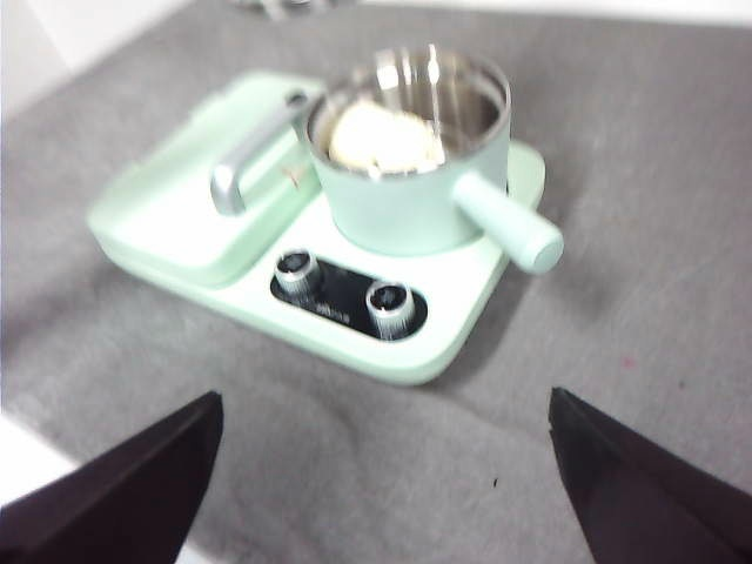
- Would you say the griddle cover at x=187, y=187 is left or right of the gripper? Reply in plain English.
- For the griddle cover at x=187, y=187, it's left.
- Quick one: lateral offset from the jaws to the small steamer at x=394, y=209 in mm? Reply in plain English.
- About 6 mm right.
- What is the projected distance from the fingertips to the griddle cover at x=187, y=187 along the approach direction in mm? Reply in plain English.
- Estimated 361 mm.
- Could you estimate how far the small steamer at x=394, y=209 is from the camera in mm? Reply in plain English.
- 376 mm, roughly.
